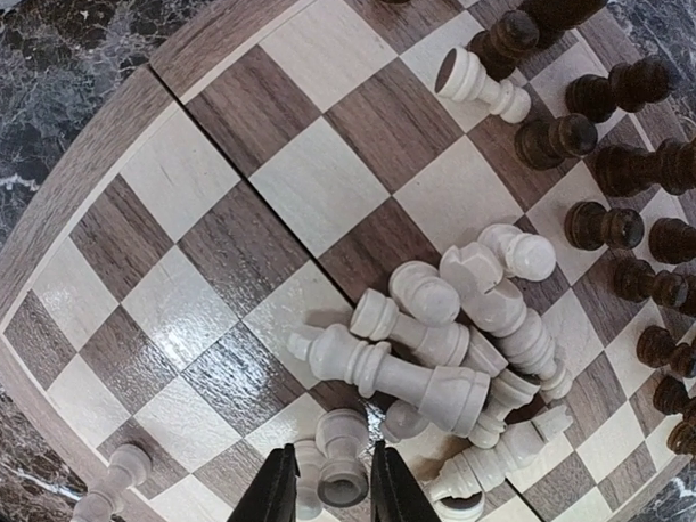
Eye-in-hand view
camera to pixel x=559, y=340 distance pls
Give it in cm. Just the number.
11.8
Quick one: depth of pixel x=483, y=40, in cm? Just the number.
9.5
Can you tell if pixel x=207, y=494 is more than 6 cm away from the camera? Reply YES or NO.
YES
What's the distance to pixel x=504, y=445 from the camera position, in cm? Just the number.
11.0
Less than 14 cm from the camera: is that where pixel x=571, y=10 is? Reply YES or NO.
YES
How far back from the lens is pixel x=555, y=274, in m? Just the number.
0.115
